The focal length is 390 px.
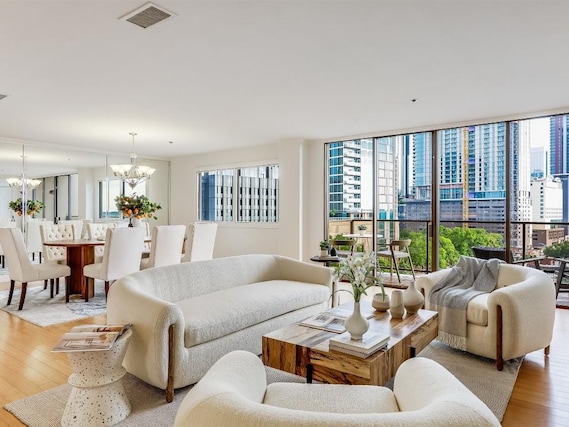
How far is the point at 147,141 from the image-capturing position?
704 cm

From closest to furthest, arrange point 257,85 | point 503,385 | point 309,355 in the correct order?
1. point 309,355
2. point 503,385
3. point 257,85

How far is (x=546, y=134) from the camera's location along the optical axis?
5.13 m

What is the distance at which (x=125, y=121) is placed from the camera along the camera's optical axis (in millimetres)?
5509

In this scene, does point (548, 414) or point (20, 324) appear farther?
point (20, 324)

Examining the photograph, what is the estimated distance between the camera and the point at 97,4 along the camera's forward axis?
8.01 feet

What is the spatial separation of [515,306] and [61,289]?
5781 millimetres

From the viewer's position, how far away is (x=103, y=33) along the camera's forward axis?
9.32ft

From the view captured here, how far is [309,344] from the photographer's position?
2.24 metres

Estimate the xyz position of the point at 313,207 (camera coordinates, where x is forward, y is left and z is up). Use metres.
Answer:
(6.94, -0.52, 0.11)

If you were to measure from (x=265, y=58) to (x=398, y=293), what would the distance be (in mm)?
2186

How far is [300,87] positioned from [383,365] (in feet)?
9.59

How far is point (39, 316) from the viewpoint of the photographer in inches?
170

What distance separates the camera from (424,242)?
640 cm

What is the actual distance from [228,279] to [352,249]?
2.89 m

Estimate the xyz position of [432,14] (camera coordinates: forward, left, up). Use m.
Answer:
(2.57, -0.98, 1.31)

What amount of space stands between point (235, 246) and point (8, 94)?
15.4 ft

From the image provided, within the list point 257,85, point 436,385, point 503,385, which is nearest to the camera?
point 436,385

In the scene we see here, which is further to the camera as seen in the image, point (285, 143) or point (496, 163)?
point (285, 143)

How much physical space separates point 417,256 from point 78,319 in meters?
5.03

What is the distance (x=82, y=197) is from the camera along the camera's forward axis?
308 inches

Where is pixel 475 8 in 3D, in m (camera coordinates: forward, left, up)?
(2.49, -1.22, 1.31)

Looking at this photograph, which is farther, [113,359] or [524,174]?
[524,174]
